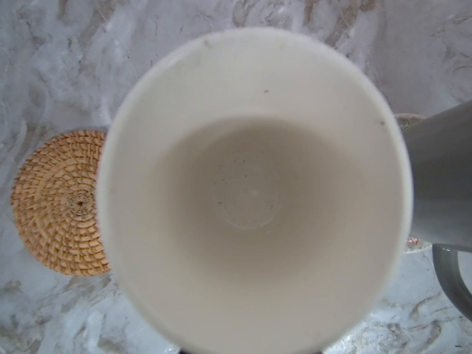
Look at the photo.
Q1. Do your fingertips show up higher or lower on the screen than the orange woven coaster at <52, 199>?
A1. lower

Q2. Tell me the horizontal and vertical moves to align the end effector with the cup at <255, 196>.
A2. right 0.7 cm, up 1.6 cm

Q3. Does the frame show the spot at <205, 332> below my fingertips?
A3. yes

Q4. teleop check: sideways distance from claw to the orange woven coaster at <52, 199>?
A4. left 15.3 cm

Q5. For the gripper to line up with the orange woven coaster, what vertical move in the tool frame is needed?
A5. up 0.9 cm

